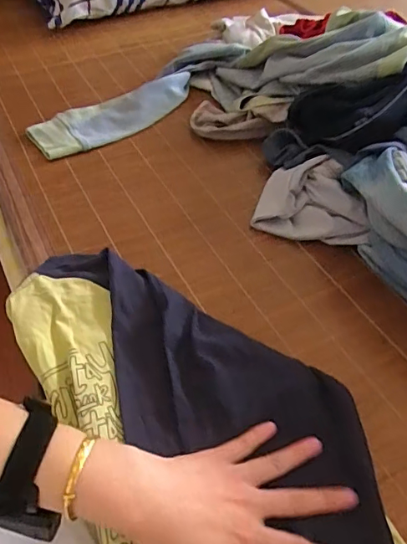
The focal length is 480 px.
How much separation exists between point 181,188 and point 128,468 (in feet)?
1.310

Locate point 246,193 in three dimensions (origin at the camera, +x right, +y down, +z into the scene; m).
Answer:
(0.057, -0.106, 0.645)

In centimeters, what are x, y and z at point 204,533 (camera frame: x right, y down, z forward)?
(0.0, 17.8, 34.5)

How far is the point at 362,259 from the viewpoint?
1.916 feet

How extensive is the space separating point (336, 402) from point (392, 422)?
0.063 metres

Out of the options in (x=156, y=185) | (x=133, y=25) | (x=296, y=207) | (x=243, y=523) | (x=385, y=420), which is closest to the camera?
(x=243, y=523)

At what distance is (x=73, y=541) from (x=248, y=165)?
49.2 centimetres

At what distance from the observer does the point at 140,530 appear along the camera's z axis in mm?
334

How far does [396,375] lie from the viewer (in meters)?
0.485

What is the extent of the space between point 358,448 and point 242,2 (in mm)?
1009

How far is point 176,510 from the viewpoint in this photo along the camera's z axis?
1.107 ft

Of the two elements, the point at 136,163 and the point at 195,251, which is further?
the point at 136,163

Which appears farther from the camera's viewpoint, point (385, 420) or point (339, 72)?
point (339, 72)

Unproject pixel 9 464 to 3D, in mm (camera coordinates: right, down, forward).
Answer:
(-128, 126, 322)

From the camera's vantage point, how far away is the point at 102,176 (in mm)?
669

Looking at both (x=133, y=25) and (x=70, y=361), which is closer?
(x=70, y=361)

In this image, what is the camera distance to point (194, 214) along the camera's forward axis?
2.043ft

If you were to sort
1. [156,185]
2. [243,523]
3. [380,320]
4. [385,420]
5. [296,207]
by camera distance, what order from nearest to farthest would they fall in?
[243,523] → [385,420] → [380,320] → [296,207] → [156,185]

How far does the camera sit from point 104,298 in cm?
51.6

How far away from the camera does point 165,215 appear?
0.622 meters

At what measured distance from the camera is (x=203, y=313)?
507 millimetres

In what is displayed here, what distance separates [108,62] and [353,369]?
72.9cm

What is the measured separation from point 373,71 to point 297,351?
0.381 metres
